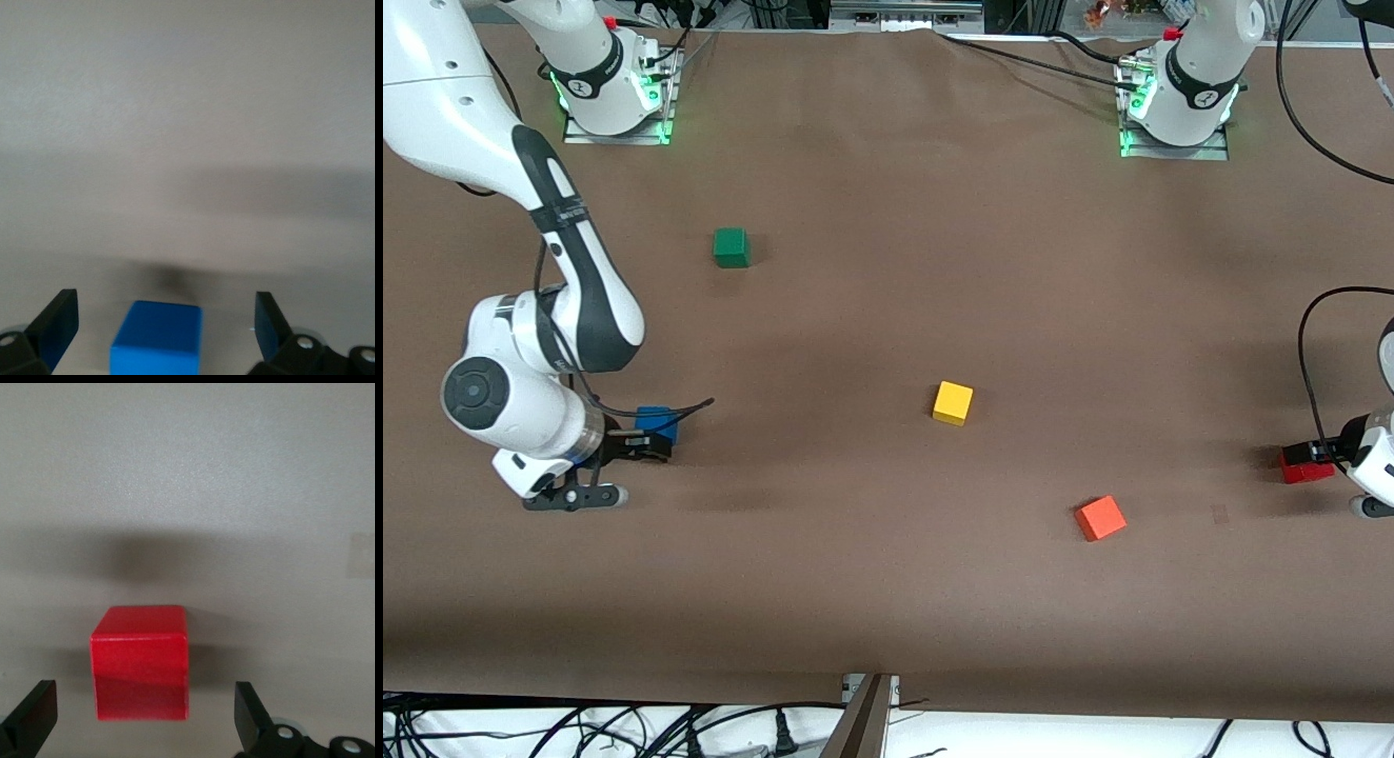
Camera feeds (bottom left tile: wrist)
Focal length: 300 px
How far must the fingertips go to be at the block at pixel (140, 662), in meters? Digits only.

0.022

